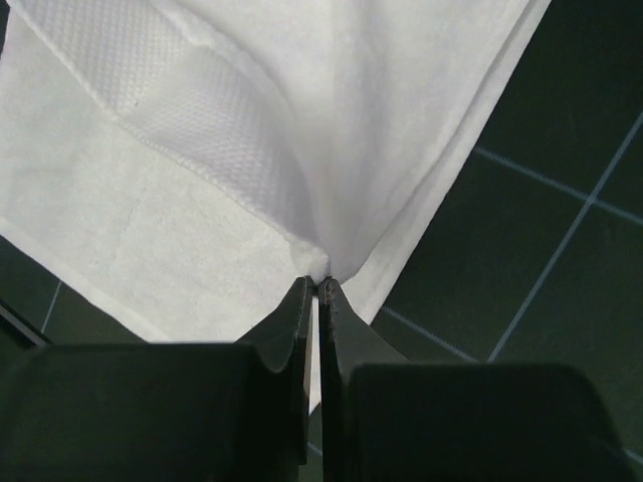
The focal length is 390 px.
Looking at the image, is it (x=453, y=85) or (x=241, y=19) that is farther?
(x=241, y=19)

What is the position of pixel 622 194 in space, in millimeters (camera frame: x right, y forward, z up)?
(155, 201, 24)

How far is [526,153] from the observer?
215 mm

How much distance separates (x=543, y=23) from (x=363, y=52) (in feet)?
0.320

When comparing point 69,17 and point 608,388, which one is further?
point 69,17

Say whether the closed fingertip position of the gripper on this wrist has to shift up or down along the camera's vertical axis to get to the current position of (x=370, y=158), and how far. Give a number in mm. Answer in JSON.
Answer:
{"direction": "up", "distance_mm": 66}

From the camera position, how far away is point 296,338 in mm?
88

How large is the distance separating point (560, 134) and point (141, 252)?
293 millimetres

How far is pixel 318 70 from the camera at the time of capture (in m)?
0.239

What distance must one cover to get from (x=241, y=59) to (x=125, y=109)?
7.8cm

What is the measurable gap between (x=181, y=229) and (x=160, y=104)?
95 millimetres

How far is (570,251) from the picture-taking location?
0.209m

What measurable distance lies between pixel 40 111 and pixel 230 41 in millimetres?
207

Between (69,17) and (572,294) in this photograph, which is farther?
(69,17)

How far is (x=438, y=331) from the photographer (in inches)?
9.19

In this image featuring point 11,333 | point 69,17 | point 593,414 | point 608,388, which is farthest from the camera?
point 11,333

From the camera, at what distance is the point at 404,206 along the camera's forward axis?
231mm

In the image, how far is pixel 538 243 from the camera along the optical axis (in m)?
0.214

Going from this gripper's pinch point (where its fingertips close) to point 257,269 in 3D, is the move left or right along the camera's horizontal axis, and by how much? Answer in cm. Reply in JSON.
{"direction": "left", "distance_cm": 4.2}

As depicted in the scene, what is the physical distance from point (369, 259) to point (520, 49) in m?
0.144

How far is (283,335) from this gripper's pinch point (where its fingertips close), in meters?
0.061

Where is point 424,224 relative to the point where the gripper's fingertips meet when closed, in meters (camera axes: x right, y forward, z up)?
(0.063, 0.084, 0.028)

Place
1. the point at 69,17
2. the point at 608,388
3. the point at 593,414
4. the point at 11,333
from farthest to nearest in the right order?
the point at 11,333, the point at 69,17, the point at 608,388, the point at 593,414

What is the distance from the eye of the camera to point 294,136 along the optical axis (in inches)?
9.41

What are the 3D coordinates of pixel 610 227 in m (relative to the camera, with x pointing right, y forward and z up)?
(0.150, 0.203, 0.007)

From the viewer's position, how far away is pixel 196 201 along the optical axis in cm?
28.6

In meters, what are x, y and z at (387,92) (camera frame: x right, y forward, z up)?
(0.037, 0.226, 0.085)
